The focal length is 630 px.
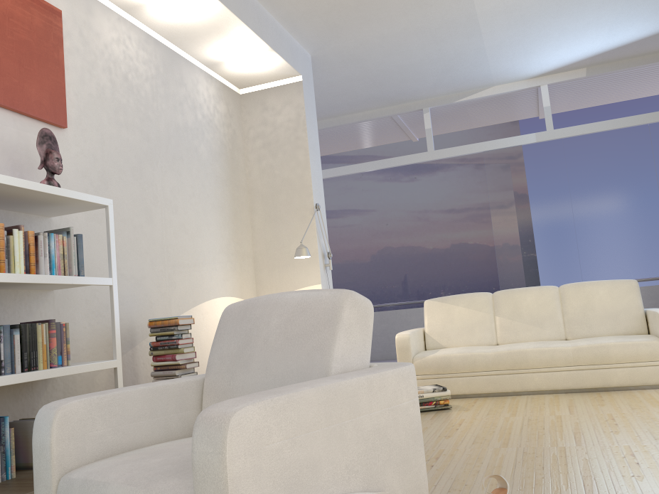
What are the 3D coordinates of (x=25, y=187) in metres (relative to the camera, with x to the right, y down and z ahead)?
(-1.48, -0.29, 3.06)

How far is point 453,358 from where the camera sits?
204 inches

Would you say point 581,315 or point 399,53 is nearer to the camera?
point 581,315

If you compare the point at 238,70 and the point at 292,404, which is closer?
the point at 292,404

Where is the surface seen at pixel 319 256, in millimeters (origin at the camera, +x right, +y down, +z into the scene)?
(-99, 99, 6264)

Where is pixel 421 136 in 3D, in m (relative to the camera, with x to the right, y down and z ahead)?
(1.47, -1.78, 10.12)

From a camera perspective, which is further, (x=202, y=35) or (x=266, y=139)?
(x=266, y=139)

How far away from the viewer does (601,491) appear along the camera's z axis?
2.42 meters

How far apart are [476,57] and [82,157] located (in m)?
4.88

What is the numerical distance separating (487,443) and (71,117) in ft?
10.7

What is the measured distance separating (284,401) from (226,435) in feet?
0.64

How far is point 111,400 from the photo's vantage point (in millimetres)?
2059

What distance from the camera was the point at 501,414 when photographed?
13.9ft

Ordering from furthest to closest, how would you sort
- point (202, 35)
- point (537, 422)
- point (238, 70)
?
point (238, 70) → point (202, 35) → point (537, 422)

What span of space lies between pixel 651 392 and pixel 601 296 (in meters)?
1.07

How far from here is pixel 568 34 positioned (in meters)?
6.93

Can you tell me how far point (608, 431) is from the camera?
3.45 m

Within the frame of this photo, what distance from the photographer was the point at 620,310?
533cm

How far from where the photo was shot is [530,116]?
9.63 metres

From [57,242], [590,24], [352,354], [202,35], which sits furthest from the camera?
[590,24]

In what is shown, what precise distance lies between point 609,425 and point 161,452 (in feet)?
8.89

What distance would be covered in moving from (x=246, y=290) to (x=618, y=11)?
15.5ft

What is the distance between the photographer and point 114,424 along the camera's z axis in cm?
206
